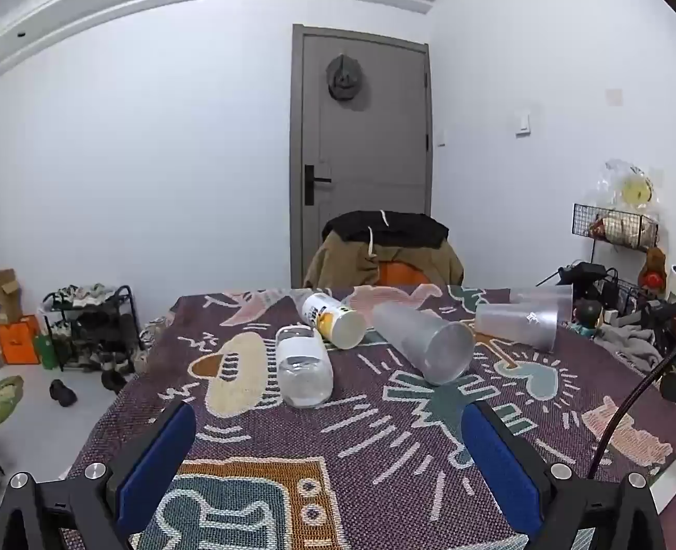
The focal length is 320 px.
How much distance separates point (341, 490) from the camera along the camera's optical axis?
222 millimetres

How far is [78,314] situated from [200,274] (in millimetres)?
858

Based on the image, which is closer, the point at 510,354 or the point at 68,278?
the point at 510,354

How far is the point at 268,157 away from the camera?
5.583 feet

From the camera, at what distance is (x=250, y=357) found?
0.446m

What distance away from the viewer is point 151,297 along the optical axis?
1717 mm

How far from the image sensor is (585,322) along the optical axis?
19.31 inches

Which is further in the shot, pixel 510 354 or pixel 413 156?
pixel 413 156

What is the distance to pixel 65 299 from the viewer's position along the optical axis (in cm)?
135.7

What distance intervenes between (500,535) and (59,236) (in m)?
2.359

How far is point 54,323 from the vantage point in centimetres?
140.8

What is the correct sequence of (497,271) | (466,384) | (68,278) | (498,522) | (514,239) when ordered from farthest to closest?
1. (68,278)
2. (497,271)
3. (514,239)
4. (466,384)
5. (498,522)

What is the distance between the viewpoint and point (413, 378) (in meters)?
0.400

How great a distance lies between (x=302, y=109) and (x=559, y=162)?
135.6 cm

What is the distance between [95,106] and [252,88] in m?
1.007

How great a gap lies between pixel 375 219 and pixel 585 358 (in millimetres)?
969

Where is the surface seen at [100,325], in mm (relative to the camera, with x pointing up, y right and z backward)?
(-259, -1393, -1475)

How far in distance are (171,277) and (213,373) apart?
1571 mm

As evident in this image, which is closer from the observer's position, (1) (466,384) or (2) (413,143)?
(1) (466,384)

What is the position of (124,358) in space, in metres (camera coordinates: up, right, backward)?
(-0.462, -1.262, -1.532)

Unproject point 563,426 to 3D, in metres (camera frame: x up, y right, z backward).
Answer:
(-0.166, 0.266, -0.271)

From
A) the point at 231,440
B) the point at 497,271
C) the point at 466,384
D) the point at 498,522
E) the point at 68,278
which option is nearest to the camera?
the point at 498,522

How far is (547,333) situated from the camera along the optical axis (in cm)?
43.9
